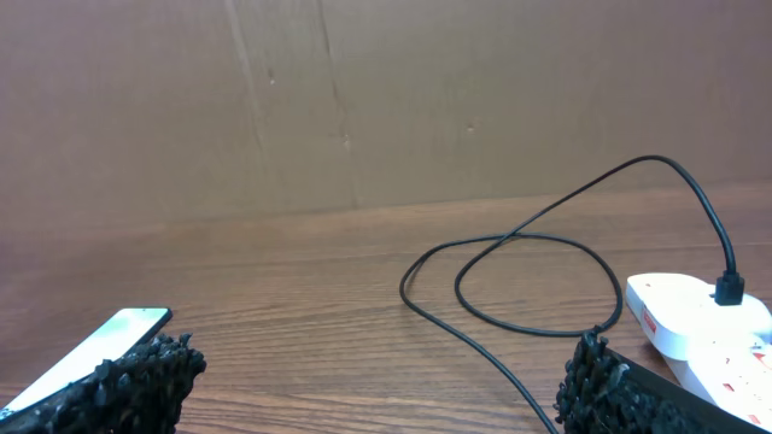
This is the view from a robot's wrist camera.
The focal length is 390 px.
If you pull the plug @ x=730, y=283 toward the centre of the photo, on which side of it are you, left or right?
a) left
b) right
a
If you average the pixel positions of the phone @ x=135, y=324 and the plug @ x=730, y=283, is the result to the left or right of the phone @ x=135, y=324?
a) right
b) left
a
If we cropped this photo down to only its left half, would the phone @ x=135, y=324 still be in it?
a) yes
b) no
a
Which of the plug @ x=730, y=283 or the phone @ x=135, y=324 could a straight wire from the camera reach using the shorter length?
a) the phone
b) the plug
b
